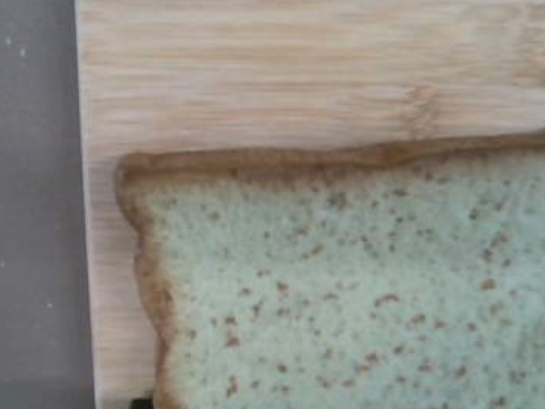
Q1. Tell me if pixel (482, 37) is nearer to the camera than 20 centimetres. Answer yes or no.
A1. yes

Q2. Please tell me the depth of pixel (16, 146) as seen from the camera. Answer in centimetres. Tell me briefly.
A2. From the viewpoint of this photo, pixel (16, 146) is 15.2 centimetres away.

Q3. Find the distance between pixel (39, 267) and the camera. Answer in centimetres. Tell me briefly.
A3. Seen from the camera, pixel (39, 267) lies at a depth of 16.1 centimetres.

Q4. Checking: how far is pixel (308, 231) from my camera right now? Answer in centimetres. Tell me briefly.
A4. From where the picture was taken, pixel (308, 231) is about 15.5 centimetres away.

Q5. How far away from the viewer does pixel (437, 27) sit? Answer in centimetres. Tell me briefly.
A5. From the viewpoint of this photo, pixel (437, 27) is 14.5 centimetres away.

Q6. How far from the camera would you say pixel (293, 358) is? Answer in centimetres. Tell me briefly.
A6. Pixel (293, 358) lies at roughly 16.3 centimetres from the camera.

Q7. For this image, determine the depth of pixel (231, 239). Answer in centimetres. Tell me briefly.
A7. Measured from the camera, pixel (231, 239) is 15.2 centimetres away.

